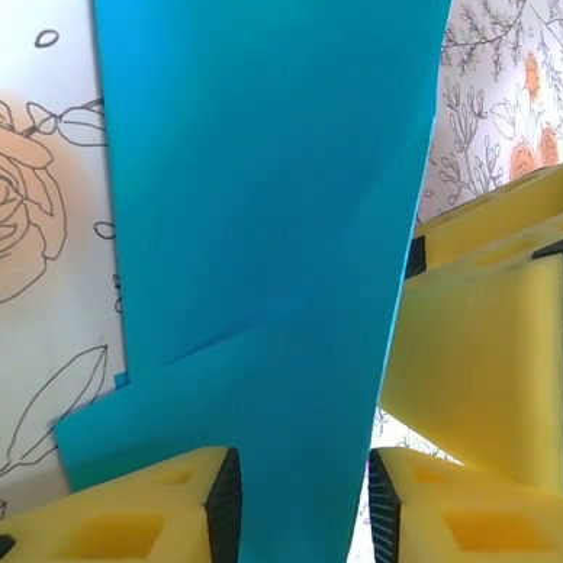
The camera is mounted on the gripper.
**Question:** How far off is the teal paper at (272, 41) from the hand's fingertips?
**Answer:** around 0.071 m

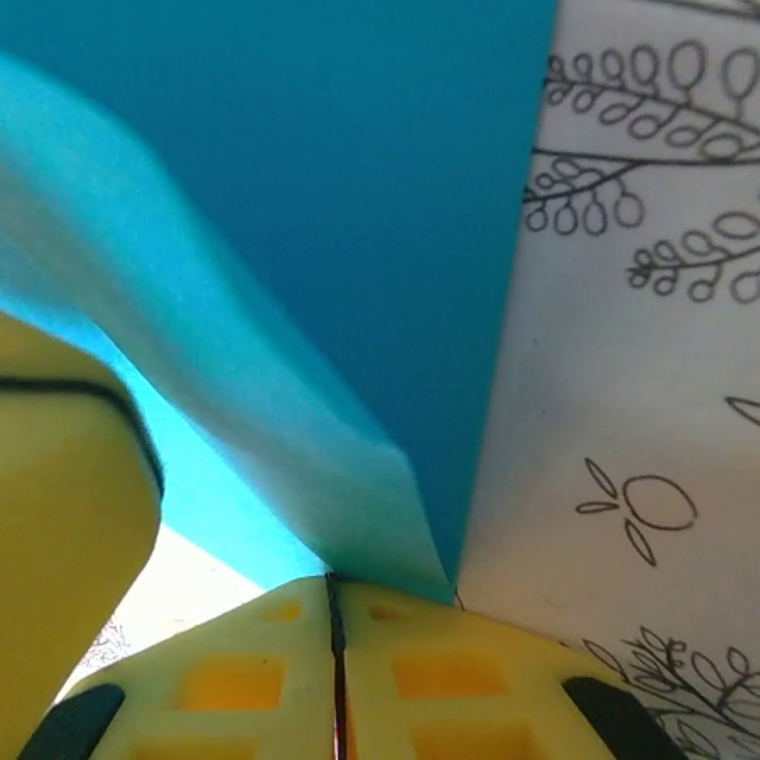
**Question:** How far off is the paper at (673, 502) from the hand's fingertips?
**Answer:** around 0.052 m

